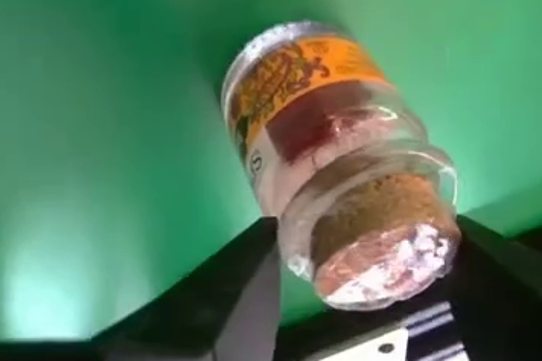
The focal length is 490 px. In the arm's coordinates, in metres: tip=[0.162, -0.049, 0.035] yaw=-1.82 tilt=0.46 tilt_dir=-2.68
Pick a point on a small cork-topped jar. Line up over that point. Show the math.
Small cork-topped jar: at (332, 177)
Going straight down, the gripper lands at: (357, 246)
Offset right in the image ≈ -0.007 m
Offset up in the image ≈ 0.022 m
Image right, in the arm's axes = (cos(yaw), sin(yaw)) = (cos(-1.82), sin(-1.82)) = (-0.247, -0.969)
Image up, in the arm's axes = (-sin(yaw), cos(yaw)) = (0.969, -0.247)
Move = offset right × image right + offset up × image up = -0.007 × (-0.247, -0.969) + 0.022 × (0.969, -0.247) = (0.023, 0.001) m
New position = tip + move = (0.162, -0.049) + (0.023, 0.001) = (0.185, -0.048) m
Length of the move = √(0.023² + 0.001²) = 0.023 m
Already lined up (within 0.02 m)? 0.023 ≥ 0.02, so no
